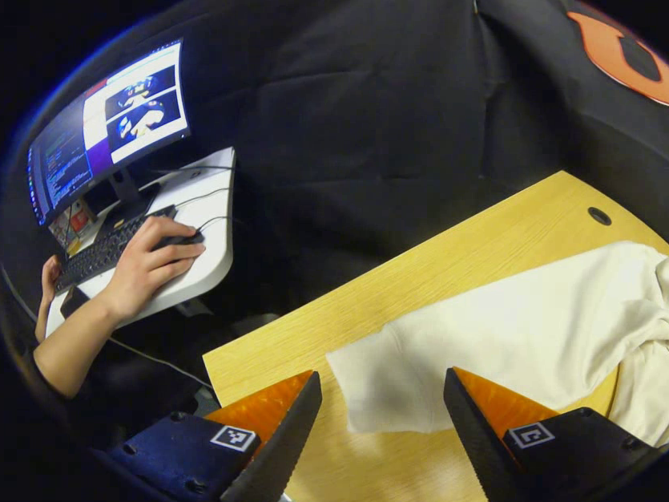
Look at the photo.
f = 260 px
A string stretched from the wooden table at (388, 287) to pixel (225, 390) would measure 0.18 meters.
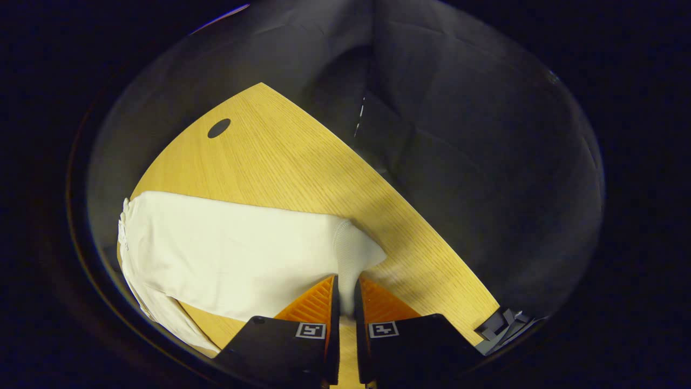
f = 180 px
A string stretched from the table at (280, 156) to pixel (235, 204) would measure 0.09 meters.
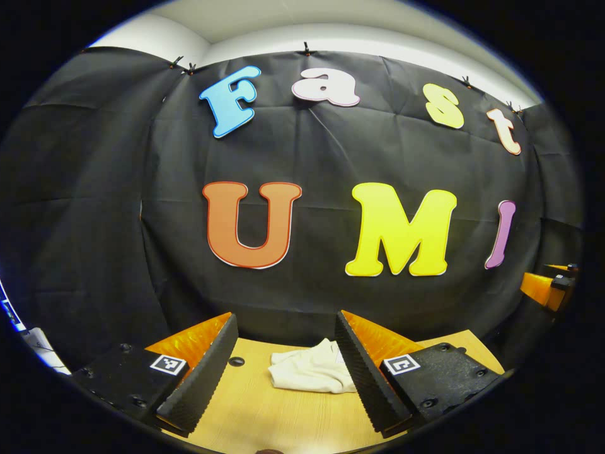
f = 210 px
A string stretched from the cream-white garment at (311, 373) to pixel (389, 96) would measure 1.01 meters.
